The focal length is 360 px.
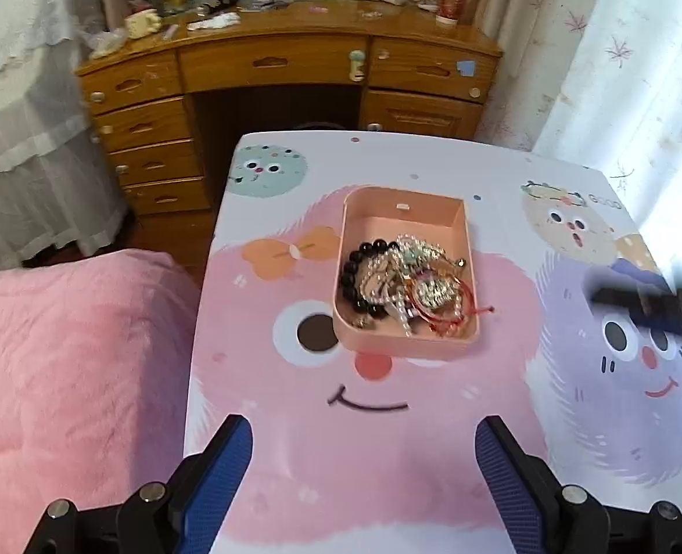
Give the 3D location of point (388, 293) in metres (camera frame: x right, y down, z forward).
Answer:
(0.044, 0.015, 0.327)

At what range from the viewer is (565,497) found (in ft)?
0.200

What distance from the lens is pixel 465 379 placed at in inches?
12.21

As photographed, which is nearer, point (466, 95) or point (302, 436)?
point (302, 436)

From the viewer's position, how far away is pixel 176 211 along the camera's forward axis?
48.19 inches

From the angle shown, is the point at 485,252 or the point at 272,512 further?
the point at 485,252

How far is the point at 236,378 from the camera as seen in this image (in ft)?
0.998

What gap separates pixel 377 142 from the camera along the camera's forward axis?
1.694ft

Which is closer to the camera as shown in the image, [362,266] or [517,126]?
[362,266]

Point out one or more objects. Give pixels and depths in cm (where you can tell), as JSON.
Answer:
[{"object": "wooden desk", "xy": [280, 69], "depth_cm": 81.6}, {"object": "cartoon-printed table", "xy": [350, 516], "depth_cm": 23.9}, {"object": "pink rectangular tray", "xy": [455, 342], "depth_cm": 28.4}, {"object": "curtain", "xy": [652, 81]}, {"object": "pink blanket", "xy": [31, 400]}]

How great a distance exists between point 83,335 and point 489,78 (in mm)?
1080

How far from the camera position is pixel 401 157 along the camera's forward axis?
0.498 meters

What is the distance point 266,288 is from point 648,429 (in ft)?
1.537

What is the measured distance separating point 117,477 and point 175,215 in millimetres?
1071

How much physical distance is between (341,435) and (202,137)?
1033 mm

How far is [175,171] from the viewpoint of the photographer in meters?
1.070

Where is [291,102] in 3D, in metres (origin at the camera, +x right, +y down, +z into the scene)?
(-0.173, -0.608, 1.128)

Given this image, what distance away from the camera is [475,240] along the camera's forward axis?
1.349ft
